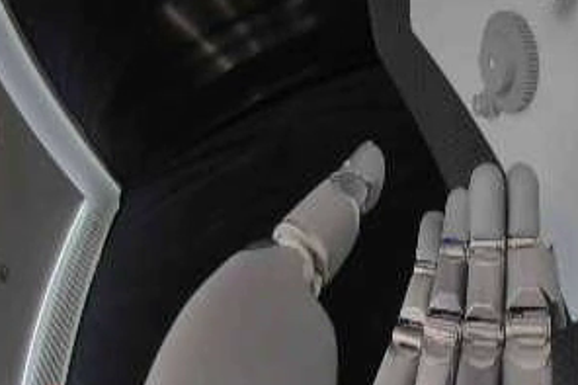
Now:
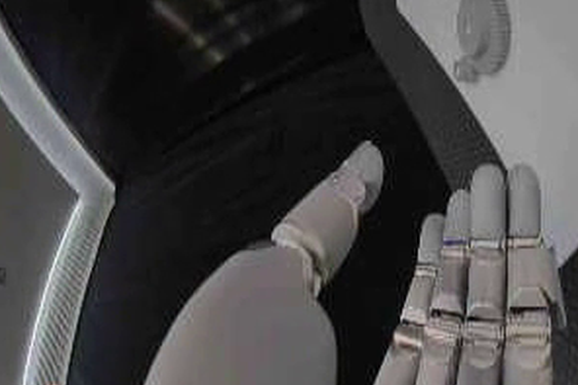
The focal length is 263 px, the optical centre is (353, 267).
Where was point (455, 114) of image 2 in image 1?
[470, 143]
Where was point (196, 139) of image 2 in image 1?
[202, 146]
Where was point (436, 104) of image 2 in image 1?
[449, 130]
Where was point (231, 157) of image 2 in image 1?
[237, 166]
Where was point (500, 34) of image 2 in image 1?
[527, 71]
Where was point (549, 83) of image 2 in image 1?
out of view
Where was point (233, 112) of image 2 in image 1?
[240, 120]
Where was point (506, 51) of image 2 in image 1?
[533, 90]
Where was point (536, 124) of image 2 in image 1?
[560, 169]
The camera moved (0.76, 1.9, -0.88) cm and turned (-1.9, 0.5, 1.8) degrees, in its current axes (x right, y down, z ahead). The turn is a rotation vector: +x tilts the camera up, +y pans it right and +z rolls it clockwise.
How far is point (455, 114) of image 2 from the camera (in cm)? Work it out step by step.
Match in image 1: (470, 143)
Lens distortion: too large to triangulate
Depth by eye ≈ 29.9 cm
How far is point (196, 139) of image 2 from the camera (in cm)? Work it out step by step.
Match in image 1: (202, 146)
Lens distortion: too large to triangulate
Depth by eye ≈ 172.2 cm
